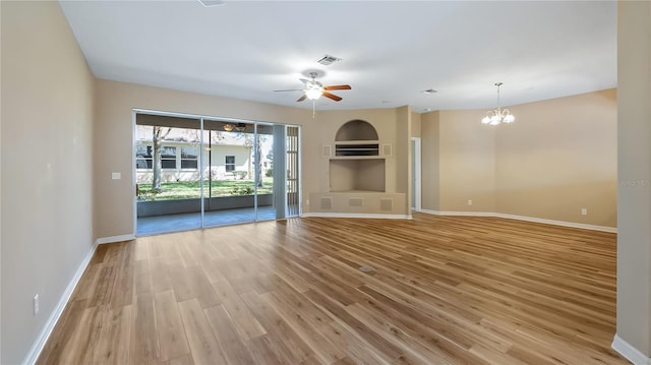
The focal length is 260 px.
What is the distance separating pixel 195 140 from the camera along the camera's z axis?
792 centimetres

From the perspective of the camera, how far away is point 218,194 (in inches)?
337

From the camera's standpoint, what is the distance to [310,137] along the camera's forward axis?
715 cm

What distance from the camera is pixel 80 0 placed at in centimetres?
253

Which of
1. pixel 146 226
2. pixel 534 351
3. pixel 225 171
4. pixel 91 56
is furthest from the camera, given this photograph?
pixel 225 171

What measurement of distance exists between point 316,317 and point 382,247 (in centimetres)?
234

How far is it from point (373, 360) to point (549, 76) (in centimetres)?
568

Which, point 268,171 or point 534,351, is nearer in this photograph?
point 534,351

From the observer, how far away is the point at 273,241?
4715 mm

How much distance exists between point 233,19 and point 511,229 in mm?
6475

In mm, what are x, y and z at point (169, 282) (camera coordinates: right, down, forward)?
(-1810, 1156, 3012)

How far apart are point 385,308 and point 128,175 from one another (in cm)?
513

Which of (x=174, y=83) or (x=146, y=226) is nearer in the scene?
(x=174, y=83)

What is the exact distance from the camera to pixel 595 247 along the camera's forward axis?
4352mm

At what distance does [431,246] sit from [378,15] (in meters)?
3.53

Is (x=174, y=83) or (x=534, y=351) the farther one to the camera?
(x=174, y=83)

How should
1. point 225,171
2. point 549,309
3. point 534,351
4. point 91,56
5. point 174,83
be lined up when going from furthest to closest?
point 225,171
point 174,83
point 91,56
point 549,309
point 534,351

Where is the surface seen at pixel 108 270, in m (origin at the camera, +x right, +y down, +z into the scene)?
(-2.81, 1.15, 3.36)

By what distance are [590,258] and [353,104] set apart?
5.29 meters

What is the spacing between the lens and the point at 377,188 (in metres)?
7.60

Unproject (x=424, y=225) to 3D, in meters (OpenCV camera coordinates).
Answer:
(2.33, 1.00, 6.11)

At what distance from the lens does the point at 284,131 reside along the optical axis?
22.3 ft

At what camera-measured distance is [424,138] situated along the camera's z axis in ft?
25.6
